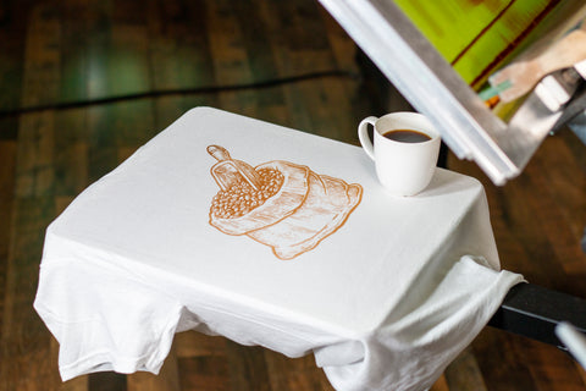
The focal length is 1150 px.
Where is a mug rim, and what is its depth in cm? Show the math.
Location: (419, 128)
Edges: (375, 122), (441, 135)
Span in pixels = √((441 − 375)² + (135 − 122)²) = 67 px
Real span ≈ 9.1 cm
Distance = focal length × real span ÷ span in pixels = 1150 × 9.1 ÷ 67 = 156.2 cm
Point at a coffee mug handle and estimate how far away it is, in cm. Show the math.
Location: (365, 136)
Edges: (365, 119), (370, 158)
Span in pixels = √((370 − 365)² + (158 − 119)²) = 39 px
Real span ≈ 5.4 cm
Distance = focal length × real span ÷ span in pixels = 1150 × 5.4 ÷ 39 = 159.2 cm
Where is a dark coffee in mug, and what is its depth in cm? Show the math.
Location: (407, 136)
Edges: (382, 135), (430, 138)
Span in pixels = √((430 − 382)² + (138 − 135)²) = 48 px
Real span ≈ 6.5 cm
Distance = focal length × real span ÷ span in pixels = 1150 × 6.5 ÷ 48 = 155.7 cm
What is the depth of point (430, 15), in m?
1.248
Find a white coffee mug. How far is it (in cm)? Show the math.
Location: (401, 152)
Edges: (385, 115), (421, 190)
Span in pixels = √((421 − 385)² + (190 − 115)²) = 83 px
Real span ≈ 11.0 cm
Distance = focal length × real span ÷ span in pixels = 1150 × 11.0 ÷ 83 = 152.4 cm
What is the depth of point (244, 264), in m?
1.428
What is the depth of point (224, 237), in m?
1.470
